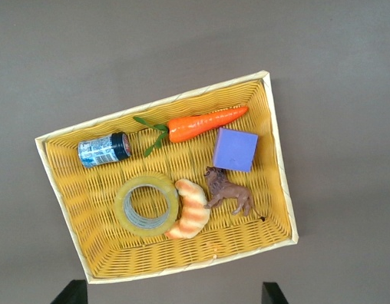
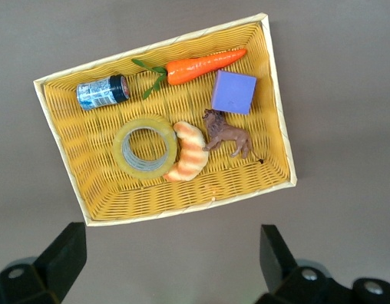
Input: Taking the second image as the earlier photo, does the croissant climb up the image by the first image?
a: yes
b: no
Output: b
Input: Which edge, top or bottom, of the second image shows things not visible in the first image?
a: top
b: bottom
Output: b
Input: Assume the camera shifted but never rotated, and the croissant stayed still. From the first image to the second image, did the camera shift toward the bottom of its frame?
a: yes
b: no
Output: a
